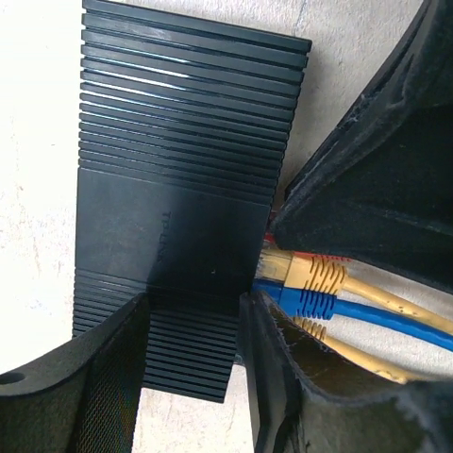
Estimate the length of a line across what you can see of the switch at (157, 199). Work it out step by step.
Physical size ≈ 6.4 cm
Endpoints: (78, 184), (266, 221)
Size in the image = √((266 − 78)² + (221 − 184)²) = 192 px
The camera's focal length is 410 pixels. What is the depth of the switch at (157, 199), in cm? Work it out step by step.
Depth = focal length × physical size / size in the image = 410 × 6.4 / 192 = 13.7 cm
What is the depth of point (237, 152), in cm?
12.5
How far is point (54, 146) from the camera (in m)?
0.16
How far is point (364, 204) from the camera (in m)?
0.11
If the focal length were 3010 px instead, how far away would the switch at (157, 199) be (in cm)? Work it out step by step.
Depth = focal length × physical size / size in the image = 3010 × 6.4 / 192 = 100.3 cm
